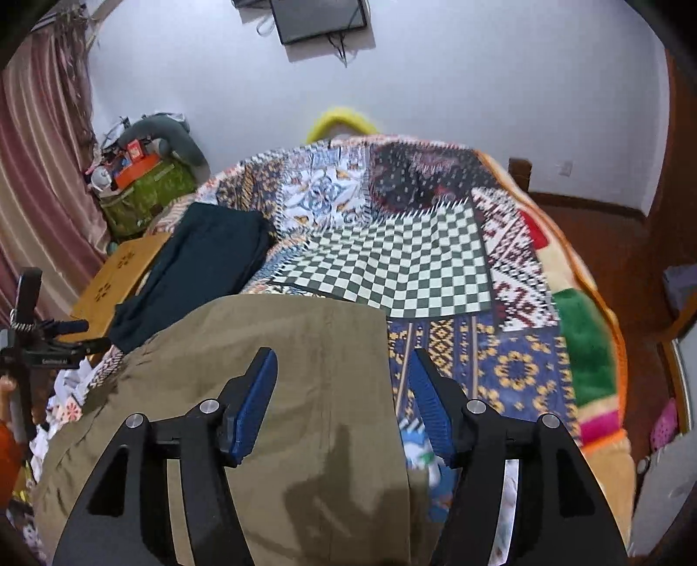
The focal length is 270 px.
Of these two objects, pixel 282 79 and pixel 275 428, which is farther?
pixel 282 79

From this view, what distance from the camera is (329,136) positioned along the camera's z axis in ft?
3.945

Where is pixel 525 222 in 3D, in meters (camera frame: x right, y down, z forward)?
(0.258, -0.094, 0.304)

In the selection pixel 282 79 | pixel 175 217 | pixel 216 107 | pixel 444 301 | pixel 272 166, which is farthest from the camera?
pixel 216 107

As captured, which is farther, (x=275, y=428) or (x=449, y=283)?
(x=449, y=283)

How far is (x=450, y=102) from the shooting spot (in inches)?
37.79

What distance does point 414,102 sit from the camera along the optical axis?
1.005 meters

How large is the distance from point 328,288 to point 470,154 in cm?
42.9

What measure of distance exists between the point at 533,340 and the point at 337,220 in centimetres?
36.7

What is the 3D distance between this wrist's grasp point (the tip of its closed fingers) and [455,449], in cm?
7.5

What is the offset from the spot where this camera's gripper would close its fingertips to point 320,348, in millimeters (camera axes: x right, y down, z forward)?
(-21, 20, 123)

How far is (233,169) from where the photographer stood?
622 mm

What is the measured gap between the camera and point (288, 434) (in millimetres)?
185

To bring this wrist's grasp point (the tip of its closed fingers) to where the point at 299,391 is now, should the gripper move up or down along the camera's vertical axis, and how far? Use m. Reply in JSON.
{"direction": "down", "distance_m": 0.050}

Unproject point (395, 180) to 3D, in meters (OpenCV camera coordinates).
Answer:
(0.100, -0.197, 0.455)

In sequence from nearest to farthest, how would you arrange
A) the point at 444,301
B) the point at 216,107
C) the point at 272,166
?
1. the point at 444,301
2. the point at 272,166
3. the point at 216,107

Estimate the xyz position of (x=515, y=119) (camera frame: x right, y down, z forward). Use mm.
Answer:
(858, -832, 917)

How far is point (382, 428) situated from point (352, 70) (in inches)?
52.64

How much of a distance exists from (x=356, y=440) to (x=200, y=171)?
178.5 cm

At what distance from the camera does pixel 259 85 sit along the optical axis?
1023 millimetres

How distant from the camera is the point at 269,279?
0.324 meters

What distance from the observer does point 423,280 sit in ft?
1.086

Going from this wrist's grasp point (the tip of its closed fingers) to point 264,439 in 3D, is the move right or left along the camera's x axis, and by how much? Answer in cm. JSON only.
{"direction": "left", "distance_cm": 6.1}

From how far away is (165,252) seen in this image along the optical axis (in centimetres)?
42.7

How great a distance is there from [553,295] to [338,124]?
1251 mm

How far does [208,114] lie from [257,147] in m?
0.381

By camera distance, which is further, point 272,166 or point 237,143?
point 237,143
